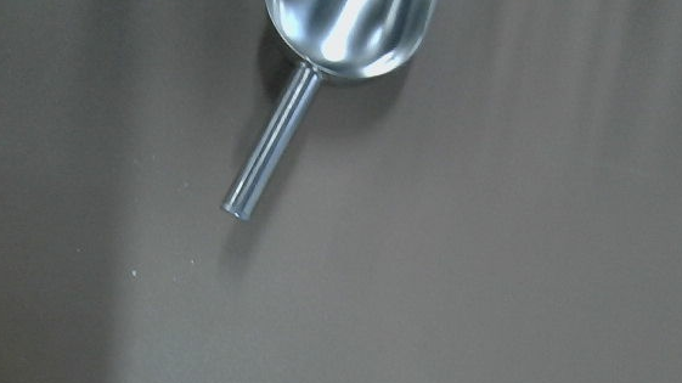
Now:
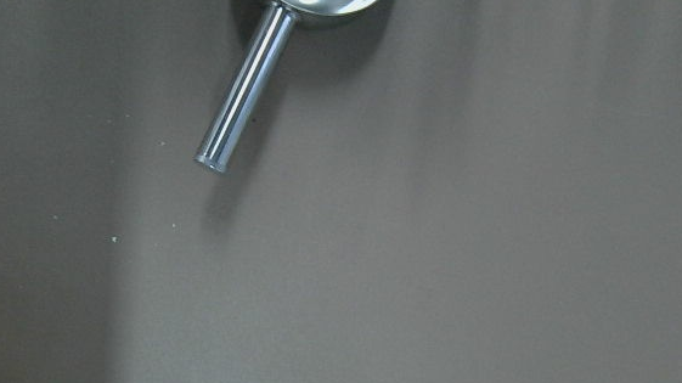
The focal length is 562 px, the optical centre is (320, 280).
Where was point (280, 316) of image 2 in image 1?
[289, 352]
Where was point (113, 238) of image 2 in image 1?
[133, 273]
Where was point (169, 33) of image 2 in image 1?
[199, 80]
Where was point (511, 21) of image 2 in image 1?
[521, 84]
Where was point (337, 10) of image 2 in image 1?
[361, 70]
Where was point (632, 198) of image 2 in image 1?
[627, 254]
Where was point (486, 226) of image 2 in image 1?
[489, 275]
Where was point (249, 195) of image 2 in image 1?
[266, 236]
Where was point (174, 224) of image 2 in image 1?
[193, 260]
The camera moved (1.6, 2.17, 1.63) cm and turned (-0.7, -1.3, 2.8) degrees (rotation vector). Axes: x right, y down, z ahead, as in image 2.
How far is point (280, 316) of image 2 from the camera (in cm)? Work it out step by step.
Match in image 1: (289, 352)
Lens distortion: small
Without the rotation = (289, 352) rotated by (0.7, 1.3, -2.8) degrees = (305, 346)
Shift in y = 346 − 316 = 30 px
Pixels from centre = 346 − 280 = 66 px
Depth = (focal length × move down − pixels from centre × move ahead) / shift = (562 × 2.17 − 66 × 1.63) / 30 = (1219.54 − 107.58) / 30 = 1111.96 / 30 = 37.1 cm
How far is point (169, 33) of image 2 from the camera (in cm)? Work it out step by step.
Match in image 1: (199, 80)
Lens distortion: small
Without the rotation = (199, 80) rotated by (0.7, 1.3, -2.8) degrees = (202, 79)
Shift in y = 79 − 33 = 46 px
Pixels from centre = 79 − 280 = -201 px
Depth = (focal length × move down − pixels from centre × move ahead) / shift = (562 × 2.17 − (-201) × 1.63) / 46 = (1219.54 − (-327.63)) / 46 = 1547.17 / 46 = 33.6 cm
